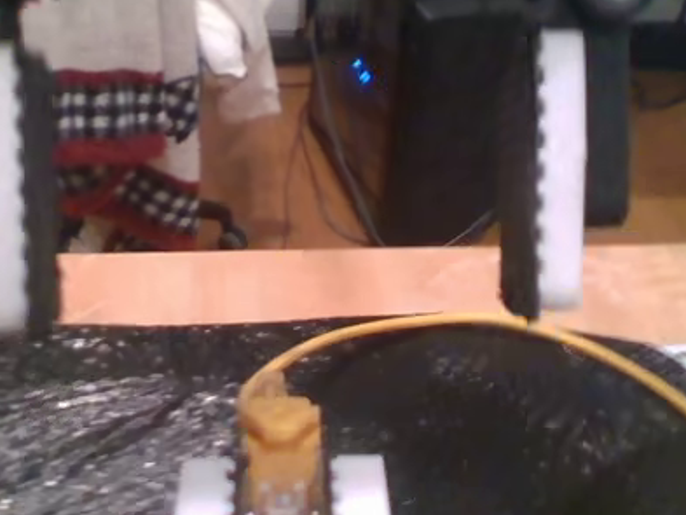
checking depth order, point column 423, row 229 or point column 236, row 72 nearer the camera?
point column 236, row 72
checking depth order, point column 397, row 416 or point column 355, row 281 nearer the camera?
point column 397, row 416
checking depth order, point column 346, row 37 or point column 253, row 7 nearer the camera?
point column 253, row 7
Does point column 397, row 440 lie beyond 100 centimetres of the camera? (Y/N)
N
